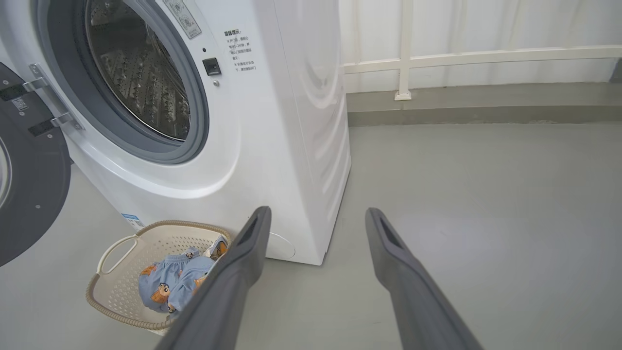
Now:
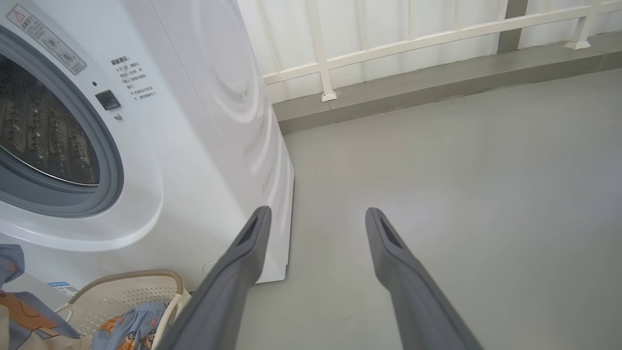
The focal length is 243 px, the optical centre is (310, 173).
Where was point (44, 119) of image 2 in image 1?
[146, 73]
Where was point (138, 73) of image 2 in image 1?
[245, 46]
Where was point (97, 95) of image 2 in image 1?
[204, 60]
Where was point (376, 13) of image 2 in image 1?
[475, 15]
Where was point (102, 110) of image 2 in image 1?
[205, 74]
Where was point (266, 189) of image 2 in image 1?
[324, 176]
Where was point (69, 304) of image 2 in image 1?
[136, 235]
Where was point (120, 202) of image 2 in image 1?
[198, 159]
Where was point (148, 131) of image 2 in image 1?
[240, 102]
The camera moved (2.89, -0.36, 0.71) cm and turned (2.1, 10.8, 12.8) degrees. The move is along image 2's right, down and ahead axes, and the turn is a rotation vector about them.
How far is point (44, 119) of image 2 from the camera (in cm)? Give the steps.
Match in image 1: (146, 73)
Lens distortion: too large to triangulate
Estimated depth ≈ 48.4 cm
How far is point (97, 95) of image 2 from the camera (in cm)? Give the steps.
Match in image 1: (204, 60)
Lens distortion: too large to triangulate
Estimated depth ≈ 28.9 cm
